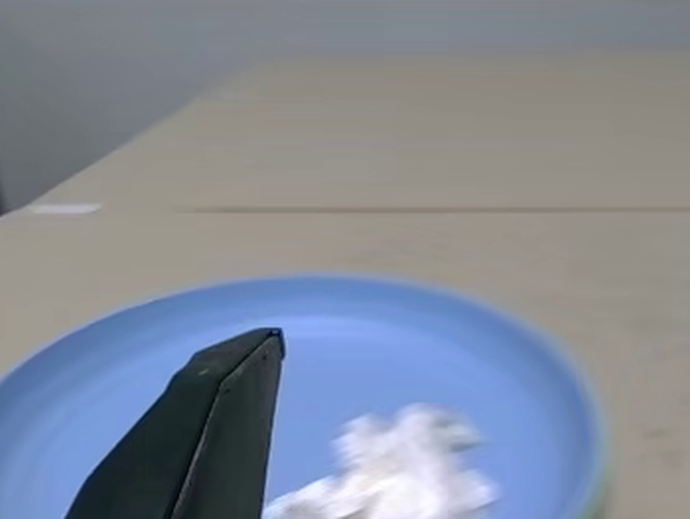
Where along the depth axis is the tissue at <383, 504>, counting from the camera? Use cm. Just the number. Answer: 18.2
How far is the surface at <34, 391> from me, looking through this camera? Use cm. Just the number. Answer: 26.7
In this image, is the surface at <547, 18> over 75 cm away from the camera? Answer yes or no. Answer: Yes
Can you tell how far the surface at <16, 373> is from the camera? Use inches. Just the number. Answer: 10.4
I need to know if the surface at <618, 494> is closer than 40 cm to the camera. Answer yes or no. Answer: Yes
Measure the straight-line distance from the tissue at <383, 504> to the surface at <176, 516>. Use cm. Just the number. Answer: 11.0
